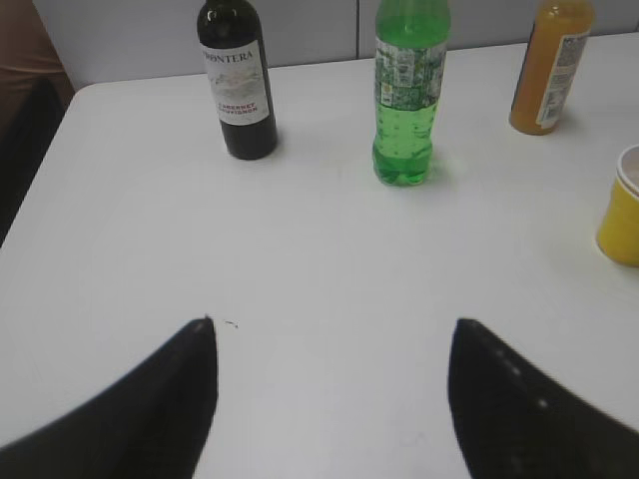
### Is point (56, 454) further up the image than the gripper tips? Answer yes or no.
no

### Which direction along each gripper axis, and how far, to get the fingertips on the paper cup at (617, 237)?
23.5 centimeters right, 7.7 centimeters down, 27.3 centimeters forward

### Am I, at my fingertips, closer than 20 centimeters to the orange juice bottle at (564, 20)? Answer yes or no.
no

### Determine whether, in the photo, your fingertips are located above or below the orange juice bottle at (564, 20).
below

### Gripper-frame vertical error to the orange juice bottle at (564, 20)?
8.9 centimeters up

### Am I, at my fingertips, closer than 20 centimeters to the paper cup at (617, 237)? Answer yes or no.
no

